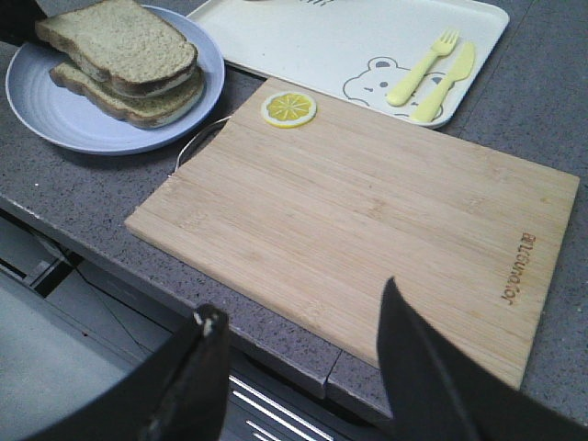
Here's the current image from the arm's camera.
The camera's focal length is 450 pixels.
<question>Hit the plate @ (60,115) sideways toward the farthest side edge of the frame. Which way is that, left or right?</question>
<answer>right</answer>
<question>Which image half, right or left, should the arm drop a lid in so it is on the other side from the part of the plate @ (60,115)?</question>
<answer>right</answer>
